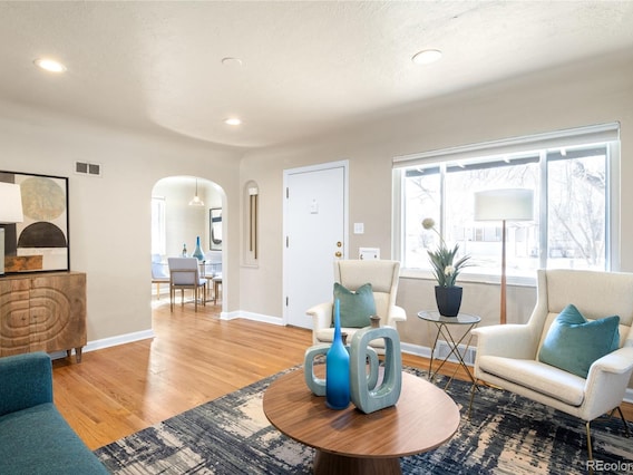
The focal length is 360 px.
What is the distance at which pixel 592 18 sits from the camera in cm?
201

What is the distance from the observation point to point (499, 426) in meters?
2.29

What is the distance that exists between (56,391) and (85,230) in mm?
1656

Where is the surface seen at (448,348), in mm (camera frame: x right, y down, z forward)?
(1244, 1048, 3491)

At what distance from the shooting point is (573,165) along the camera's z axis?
2990 millimetres

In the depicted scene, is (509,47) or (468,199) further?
(468,199)

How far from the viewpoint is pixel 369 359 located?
169 centimetres

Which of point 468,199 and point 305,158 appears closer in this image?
point 468,199

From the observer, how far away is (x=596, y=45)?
90.5 inches

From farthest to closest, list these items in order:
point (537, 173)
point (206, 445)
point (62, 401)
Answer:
point (537, 173) > point (62, 401) > point (206, 445)

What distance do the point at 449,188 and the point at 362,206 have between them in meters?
0.92

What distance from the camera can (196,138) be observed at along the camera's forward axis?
4219 millimetres

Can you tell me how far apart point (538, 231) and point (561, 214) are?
0.67ft

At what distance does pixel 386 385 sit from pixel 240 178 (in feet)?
13.9

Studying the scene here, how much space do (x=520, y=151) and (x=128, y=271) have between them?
13.4 feet

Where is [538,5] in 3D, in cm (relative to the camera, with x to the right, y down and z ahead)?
(112, -118, 189)

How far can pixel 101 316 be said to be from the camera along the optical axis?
12.5 ft

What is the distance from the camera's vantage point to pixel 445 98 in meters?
3.12

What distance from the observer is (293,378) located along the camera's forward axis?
1.93 meters

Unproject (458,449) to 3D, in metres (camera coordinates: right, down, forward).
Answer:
(0.78, 1.16, 2.03)

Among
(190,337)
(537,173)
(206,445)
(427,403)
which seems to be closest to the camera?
(427,403)

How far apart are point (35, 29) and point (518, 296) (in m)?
3.85
